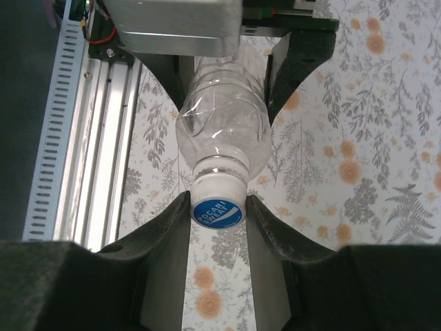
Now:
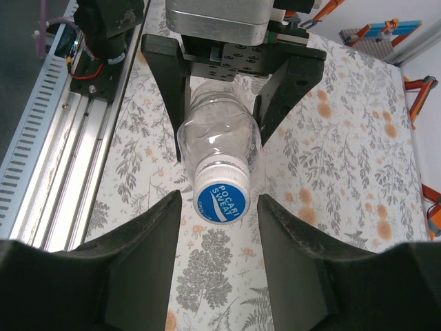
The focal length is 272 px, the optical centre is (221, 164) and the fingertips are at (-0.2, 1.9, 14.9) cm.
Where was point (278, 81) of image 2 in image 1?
[283, 55]
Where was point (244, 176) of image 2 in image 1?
[240, 183]
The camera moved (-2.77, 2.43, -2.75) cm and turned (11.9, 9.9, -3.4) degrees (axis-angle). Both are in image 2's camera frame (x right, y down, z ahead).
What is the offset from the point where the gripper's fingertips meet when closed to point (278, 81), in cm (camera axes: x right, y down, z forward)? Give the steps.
Match in image 1: (283, 55)
Lens distortion: small
With the camera's turn undone = (283, 55) rotated by (-11.9, -9.9, 3.4) degrees = (237, 120)
Parallax in x = 237 − 278 = -41 px
Pixels from centre = 237 − 221 = 16 px
Depth = (focal length × move right − pixels from centre × move ahead) / parallax = (272 × (-2.77) − 16 × (-2.75)) / (-41) = (-753.44 − (-44)) / (-41) = -709.44 / (-41) = 17.3 cm
Right of the camera = (x − centre x) × depth / focal length = (278 − 221) × 17.3 / 272 = 3.6 cm
Down from the camera = (y − centre y) × depth / focal length = (81 − 164) × 17.3 / 272 = -5.3 cm
Offset = (right, down, depth) − fingertips = (3.6, -5.3, 17.3) − (-0.2, 1.9, 14.9) = (3.8, -7.2, 2.4) cm
Would closing now pinch that exact spot? no
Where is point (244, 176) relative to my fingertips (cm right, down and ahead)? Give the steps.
Match in image 1: (240, 183)
Lens distortion: small
With the camera's turn undone = (240, 183) rotated by (-11.9, -9.9, 3.4) degrees = (190, 241)
Parallax in y = 241 − 176 = 65 px
Pixels from centre = 241 − 164 = 77 px
Depth = (focal length × move down − pixels from centre × move ahead) / parallax = (272 × 2.43 − 77 × (-2.75)) / 65 = (660.96 − (-211.75)) / 65 = 872.71 / 65 = 13.4 cm
Right of the camera = (x − centre x) × depth / focal length = (244 − 221) × 13.4 / 272 = 1.1 cm
Down from the camera = (y − centre y) × depth / focal length = (176 − 164) × 13.4 / 272 = 0.6 cm
Offset = (right, down, depth) − fingertips = (1.1, 0.6, 13.4) − (-0.2, 1.9, 14.9) = (1.3, -1.3, -1.5) cm
Would closing now pinch that exact spot? no
